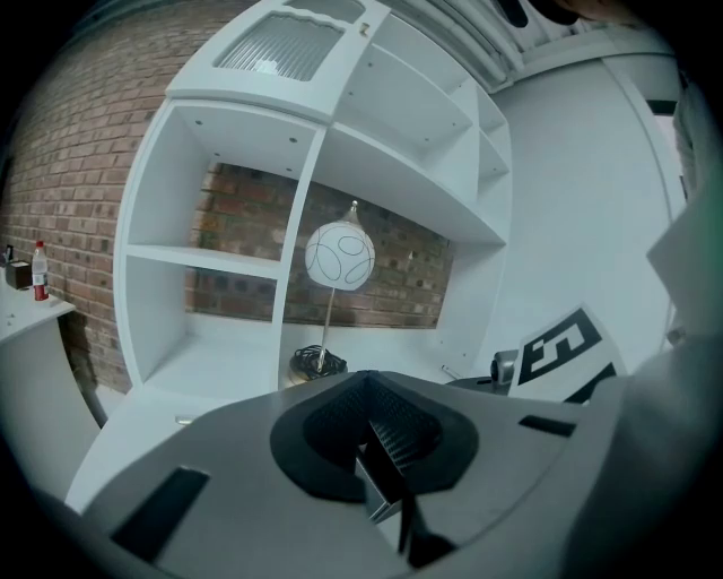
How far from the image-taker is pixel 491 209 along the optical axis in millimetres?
568

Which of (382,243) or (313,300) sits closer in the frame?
(313,300)

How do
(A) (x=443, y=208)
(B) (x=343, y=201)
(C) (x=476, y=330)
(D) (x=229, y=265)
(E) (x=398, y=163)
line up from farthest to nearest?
(C) (x=476, y=330) → (B) (x=343, y=201) → (A) (x=443, y=208) → (E) (x=398, y=163) → (D) (x=229, y=265)

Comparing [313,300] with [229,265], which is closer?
[229,265]

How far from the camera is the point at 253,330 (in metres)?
0.424

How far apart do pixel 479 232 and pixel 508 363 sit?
56.7cm

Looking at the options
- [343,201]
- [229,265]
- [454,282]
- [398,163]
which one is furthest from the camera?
[454,282]

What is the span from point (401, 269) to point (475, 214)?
0.356m

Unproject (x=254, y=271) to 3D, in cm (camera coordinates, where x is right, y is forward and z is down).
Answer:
(-15.3, 21.5, -1.9)

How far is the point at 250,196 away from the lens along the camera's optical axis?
41.8 centimetres

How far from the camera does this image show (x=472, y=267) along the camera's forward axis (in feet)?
2.125

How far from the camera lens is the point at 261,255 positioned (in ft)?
1.536

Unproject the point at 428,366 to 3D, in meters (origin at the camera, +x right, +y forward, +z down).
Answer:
(0.227, 0.541, 0.286)

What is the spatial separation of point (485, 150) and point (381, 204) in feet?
1.498

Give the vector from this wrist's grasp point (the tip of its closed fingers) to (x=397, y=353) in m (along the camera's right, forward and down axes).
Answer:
(0.117, 0.499, 0.203)

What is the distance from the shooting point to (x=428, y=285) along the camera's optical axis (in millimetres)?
786

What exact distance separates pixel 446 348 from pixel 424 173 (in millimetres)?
702

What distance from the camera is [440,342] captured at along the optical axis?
0.740 metres

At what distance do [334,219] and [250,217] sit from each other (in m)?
0.266

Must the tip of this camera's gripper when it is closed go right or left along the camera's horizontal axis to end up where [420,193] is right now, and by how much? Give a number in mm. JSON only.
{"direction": "right", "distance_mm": 135}

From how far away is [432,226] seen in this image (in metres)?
0.608

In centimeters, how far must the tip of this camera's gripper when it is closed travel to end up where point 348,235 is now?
20.9

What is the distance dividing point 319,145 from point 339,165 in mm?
129

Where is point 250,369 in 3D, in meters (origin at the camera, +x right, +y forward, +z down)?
(-0.259, 0.324, 0.192)

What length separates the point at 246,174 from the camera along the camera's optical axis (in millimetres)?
397

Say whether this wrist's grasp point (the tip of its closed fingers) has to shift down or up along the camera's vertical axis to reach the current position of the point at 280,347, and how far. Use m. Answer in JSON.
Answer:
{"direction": "down", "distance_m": 0.128}

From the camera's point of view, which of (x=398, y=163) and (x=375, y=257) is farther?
(x=375, y=257)
